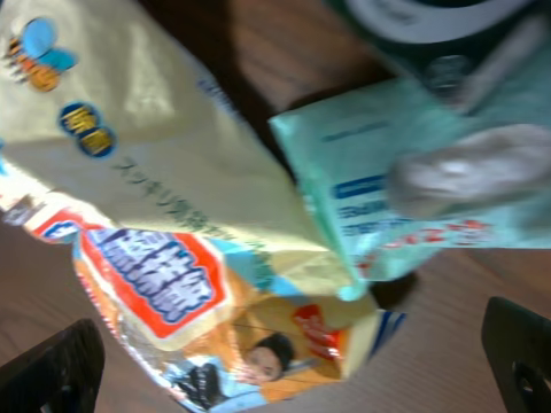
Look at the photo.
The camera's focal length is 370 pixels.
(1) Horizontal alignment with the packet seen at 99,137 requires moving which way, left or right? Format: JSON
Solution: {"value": "left"}
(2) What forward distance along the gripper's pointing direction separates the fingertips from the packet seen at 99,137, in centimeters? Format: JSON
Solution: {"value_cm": 4.4}
